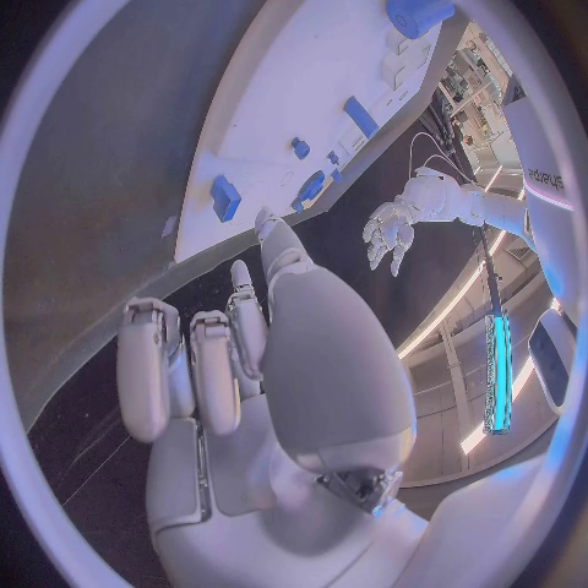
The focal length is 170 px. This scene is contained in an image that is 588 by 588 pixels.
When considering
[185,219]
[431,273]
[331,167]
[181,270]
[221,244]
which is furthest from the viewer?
[431,273]

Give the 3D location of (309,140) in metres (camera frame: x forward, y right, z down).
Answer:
(0.142, 0.021, -0.127)

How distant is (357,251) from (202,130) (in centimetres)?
119.2

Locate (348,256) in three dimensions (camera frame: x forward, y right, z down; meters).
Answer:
(1.144, 0.432, -0.220)

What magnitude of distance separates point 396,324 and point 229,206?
1497 mm

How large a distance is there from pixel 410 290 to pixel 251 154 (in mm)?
1433

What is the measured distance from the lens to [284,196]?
10.15 inches

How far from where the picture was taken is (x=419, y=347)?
255.6cm

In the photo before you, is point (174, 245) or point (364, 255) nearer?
point (174, 245)

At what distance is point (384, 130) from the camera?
1.005ft

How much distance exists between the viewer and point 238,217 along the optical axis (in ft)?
0.655

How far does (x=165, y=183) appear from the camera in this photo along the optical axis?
0.265ft

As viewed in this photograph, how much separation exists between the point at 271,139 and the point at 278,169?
72 mm

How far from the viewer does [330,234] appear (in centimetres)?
111.8

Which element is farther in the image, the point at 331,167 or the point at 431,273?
the point at 431,273

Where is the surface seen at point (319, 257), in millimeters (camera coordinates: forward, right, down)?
(1185, 221, -214)

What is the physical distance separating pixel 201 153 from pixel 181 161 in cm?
1.3

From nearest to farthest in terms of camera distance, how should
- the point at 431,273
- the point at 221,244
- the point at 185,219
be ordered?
the point at 185,219, the point at 221,244, the point at 431,273

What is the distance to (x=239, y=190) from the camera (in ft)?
0.495

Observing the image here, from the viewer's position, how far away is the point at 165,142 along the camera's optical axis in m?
0.061

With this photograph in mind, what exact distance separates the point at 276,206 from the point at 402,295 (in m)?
1.290

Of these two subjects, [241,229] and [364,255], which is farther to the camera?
[364,255]

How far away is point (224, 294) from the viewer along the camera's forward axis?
2.693 ft
